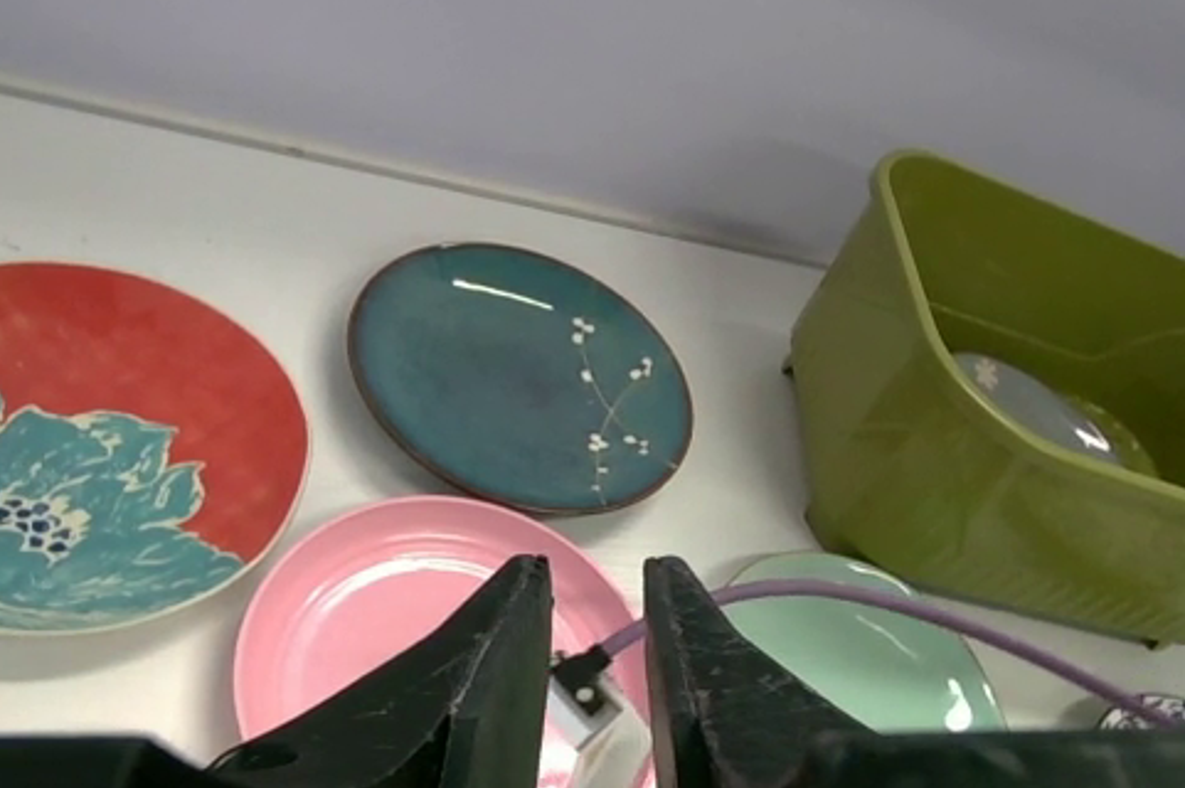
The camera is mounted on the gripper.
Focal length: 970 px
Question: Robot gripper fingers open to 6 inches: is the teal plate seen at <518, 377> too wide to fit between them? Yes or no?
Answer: Yes

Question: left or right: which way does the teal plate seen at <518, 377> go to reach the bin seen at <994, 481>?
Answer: Right

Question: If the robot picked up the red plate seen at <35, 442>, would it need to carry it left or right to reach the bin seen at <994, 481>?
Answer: Right

